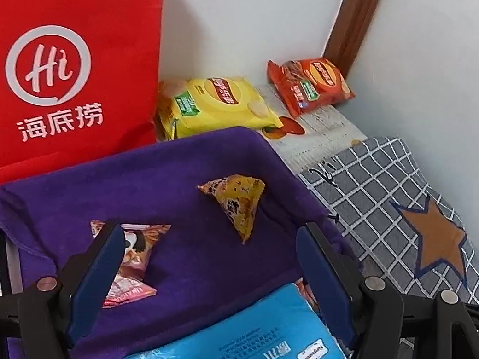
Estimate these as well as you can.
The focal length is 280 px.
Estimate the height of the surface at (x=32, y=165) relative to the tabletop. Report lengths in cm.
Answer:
It's 4.2 centimeters up.
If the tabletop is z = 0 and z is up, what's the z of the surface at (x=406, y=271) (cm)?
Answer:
Its height is 0.0 centimeters.
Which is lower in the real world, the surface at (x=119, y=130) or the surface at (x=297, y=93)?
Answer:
The surface at (x=297, y=93) is lower.
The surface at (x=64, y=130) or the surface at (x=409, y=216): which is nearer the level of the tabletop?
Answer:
It's the surface at (x=409, y=216).
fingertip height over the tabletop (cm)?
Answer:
The tips are 15.3 centimeters up.
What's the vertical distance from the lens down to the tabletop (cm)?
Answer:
The camera is at 26.6 centimeters.
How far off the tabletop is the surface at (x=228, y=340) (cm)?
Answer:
Its height is 5.5 centimeters.
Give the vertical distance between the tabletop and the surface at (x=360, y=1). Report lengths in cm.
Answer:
Its height is 22.0 centimeters.
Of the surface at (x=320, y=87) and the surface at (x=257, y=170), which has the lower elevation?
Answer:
The surface at (x=257, y=170) is lower.
